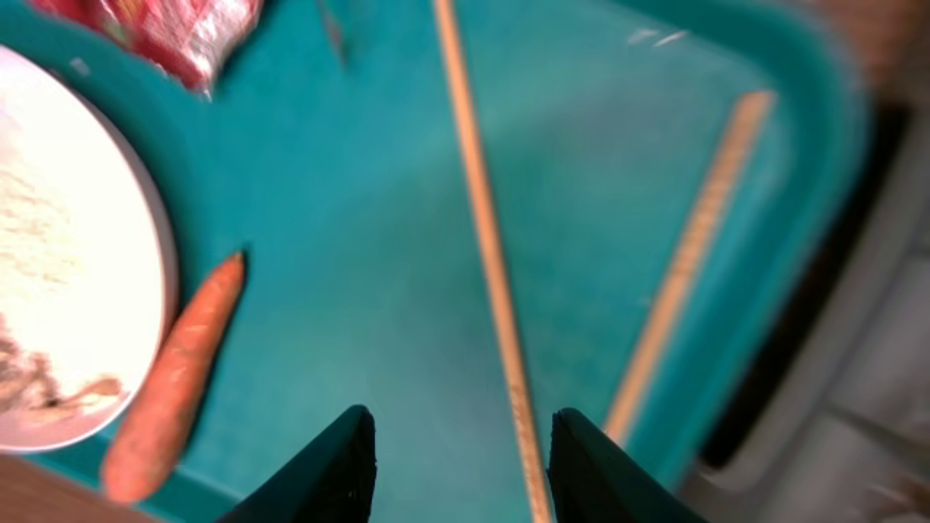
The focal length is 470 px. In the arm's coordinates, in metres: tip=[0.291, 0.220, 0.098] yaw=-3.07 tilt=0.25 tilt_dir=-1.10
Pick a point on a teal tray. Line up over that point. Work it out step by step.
Teal tray: at (305, 167)
Spot straight below the gripper: (487, 291)
Gap right in the picture: about -0.077 m
Gap up in the picture: about 0.051 m
Picture right, in the arm's axes = (cos(yaw), sin(yaw)) = (cos(-3.07), sin(-3.07)) = (-0.997, -0.072)
Picture up, in the arm's axes = (-sin(yaw), cos(yaw)) = (0.072, -0.997)
Move = gap right * picture right + gap up * picture up = -0.077 * (-0.997, -0.072) + 0.051 * (0.072, -0.997) = (0.080, -0.045) m
New position = tip + move = (0.291, 0.220) + (0.080, -0.045) = (0.371, 0.175) m
Length of the move = sqrt(0.080^2 + (-0.045)^2) = 0.092 m
Already lined up (within 0.02 m)? 0.092 >= 0.02, so no
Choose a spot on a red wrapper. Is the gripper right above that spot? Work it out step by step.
Red wrapper: at (185, 34)
Spot straight below the gripper: (487, 291)
Gap right in the picture: about -0.117 m
Gap up in the picture: about 0.102 m
Picture right, in the arm's axes = (cos(yaw), sin(yaw)) = (cos(-3.07), sin(-3.07)) = (-0.997, -0.072)
Picture up, in the arm's axes = (-sin(yaw), cos(yaw)) = (0.072, -0.997)
Move = gap right * picture right + gap up * picture up = -0.117 * (-0.997, -0.072) + 0.102 * (0.072, -0.997) = (0.124, -0.093) m
New position = tip + move = (0.291, 0.220) + (0.124, -0.093) = (0.415, 0.127) m
Length of the move = sqrt(0.124^2 + (-0.093)^2) = 0.155 m
Lined up (within 0.02 m)? 0.155 >= 0.02, so no
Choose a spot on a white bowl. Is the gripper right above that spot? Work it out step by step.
White bowl: at (98, 336)
Spot straight below the gripper: (487, 291)
Gap right in the picture: about -0.182 m
Gap up in the picture: about -0.027 m
Picture right, in the arm's axes = (cos(yaw), sin(yaw)) = (cos(-3.07), sin(-3.07)) = (-0.997, -0.072)
Picture up, in the arm's axes = (-sin(yaw), cos(yaw)) = (0.072, -0.997)
Move = gap right * picture right + gap up * picture up = -0.182 * (-0.997, -0.072) + (-0.027) * (0.072, -0.997) = (0.180, 0.040) m
New position = tip + move = (0.291, 0.220) + (0.180, 0.040) = (0.471, 0.260) m
Length of the move = sqrt(0.180^2 + 0.040^2) = 0.184 m
Lined up (within 0.02 m)? 0.184 >= 0.02, so no
